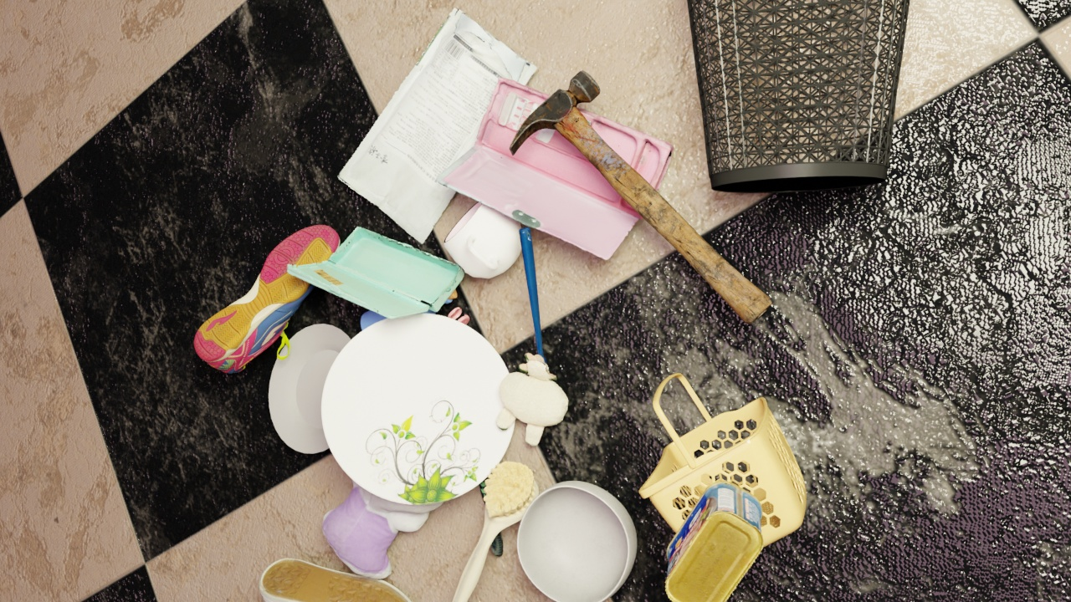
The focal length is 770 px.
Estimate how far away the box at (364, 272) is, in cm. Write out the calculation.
Endpoints: (287, 270), (463, 275)
Real span ~ 22.0 cm
Apparent span = sqrt((463 - 287)**2 + (275 - 270)**2) = 176 px
Depth = focal length * real span / apparent span = 770 * 22.0 / 176 = 96.2 cm
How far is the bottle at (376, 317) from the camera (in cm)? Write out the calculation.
Endpoints: (359, 323), (467, 316)
Real span ~ 13.8 cm
Apparent span = sqrt((467 - 359)**2 + (323 - 316)**2) = 108 px
Depth = focal length * real span / apparent span = 770 * 13.8 / 108 = 98.4 cm
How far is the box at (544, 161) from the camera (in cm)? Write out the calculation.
Endpoints: (487, 109), (659, 184)
Real span ~ 21.9 cm
Apparent span = sqrt((659 - 487)**2 + (184 - 109)**2) = 188 px
Depth = focal length * real span / apparent span = 770 * 21.9 / 188 = 89.7 cm
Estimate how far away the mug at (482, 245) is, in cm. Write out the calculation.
Endpoints: (512, 219), (466, 274)
Real span ~ 8.5 cm
Apparent span = sqrt((512 - 466)**2 + (274 - 219)**2) = 72 px
Depth = focal length * real span / apparent span = 770 * 8.5 / 72 = 90.9 cm
